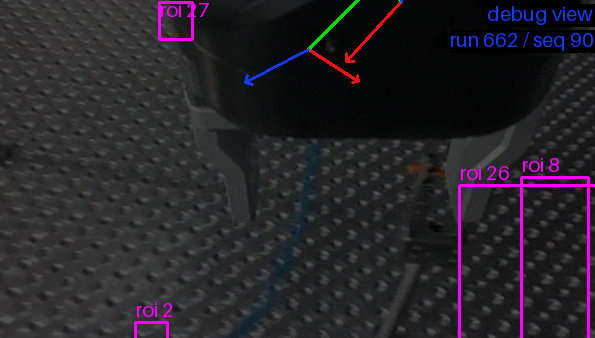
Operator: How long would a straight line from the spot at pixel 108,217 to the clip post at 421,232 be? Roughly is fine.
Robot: around 0.23m
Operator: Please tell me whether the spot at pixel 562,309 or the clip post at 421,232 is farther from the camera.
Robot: the spot at pixel 562,309
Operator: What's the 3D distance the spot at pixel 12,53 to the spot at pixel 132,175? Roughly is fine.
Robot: around 0.18m
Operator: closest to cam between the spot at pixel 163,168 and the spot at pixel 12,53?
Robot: the spot at pixel 163,168
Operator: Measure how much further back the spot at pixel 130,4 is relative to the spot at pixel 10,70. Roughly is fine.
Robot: around 0.08m
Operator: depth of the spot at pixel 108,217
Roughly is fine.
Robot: around 0.40m
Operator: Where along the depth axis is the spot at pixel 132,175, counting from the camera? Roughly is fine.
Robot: around 0.42m
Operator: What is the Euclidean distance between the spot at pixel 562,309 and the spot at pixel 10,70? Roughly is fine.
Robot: around 0.47m
